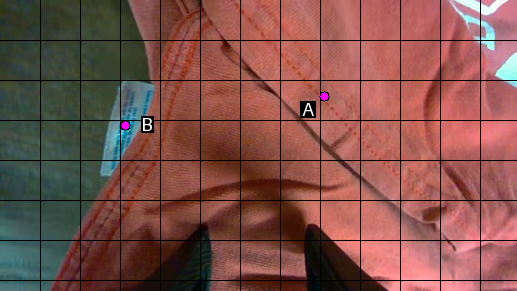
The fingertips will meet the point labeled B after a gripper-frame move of 45 mm to the left, 39 mm up and 13 mm forward.
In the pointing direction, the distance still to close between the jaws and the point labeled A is 25 mm.
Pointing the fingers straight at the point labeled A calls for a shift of 25 mm to the right and 46 mm up.
